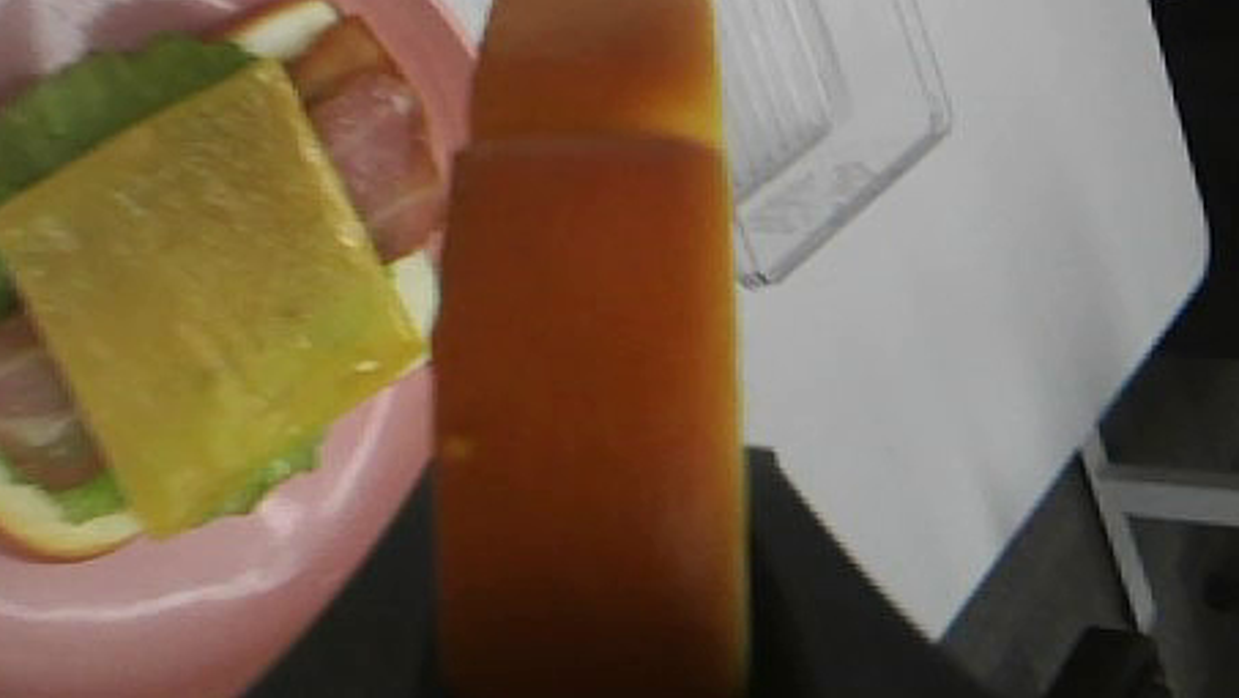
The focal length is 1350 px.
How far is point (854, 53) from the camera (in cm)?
55.3
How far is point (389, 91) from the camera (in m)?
0.357
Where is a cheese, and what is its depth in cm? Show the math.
Position in the image: (198, 275)
Edges: (124, 133), (292, 450)
Size in pixels = sqrt((292 - 124)^2 + (450 - 133)^2) = 359 px
True size ≈ 8.5 cm
Depth = focal length * true size / size in pixels = 1350 * 8.5 / 359 = 32.0 cm
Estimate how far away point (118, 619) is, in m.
0.321
